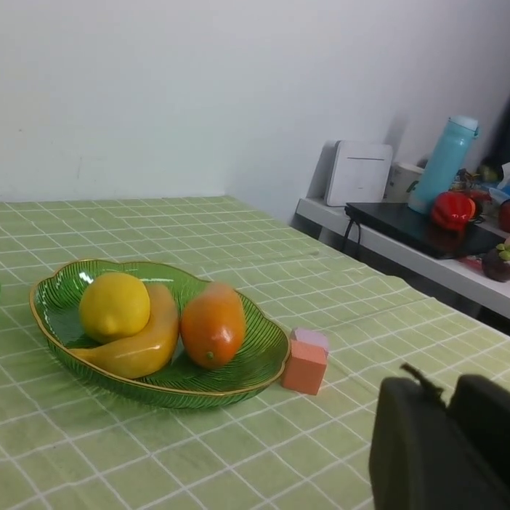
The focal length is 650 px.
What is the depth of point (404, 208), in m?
1.435
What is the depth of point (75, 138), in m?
0.938
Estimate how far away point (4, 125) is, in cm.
85.9
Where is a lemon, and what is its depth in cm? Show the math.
Location: (115, 300)
Edges: (79, 314), (149, 296)
Size in the image = √((149 - 79)² + (314 - 296)²) = 72 px
True size ≈ 6.5 cm
Depth = focal length · true size / size in the image = 650 · 6.5 / 72 = 58.7 cm
